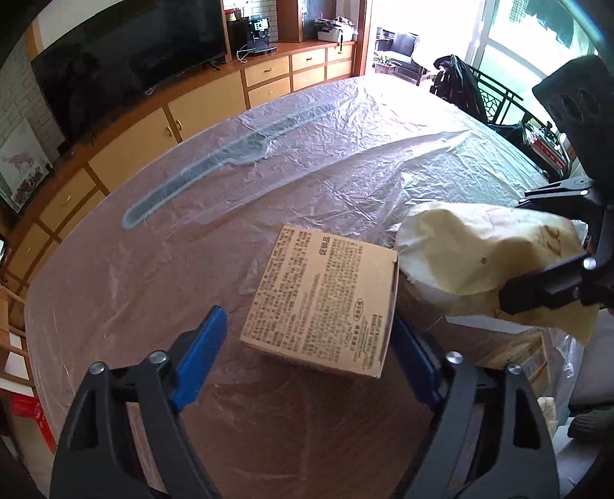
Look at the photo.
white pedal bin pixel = Not in view
distance from the wrapper near (487, 257) to point (228, 168) (mm) = 199
pixel of the plastic-covered table = (268, 161)
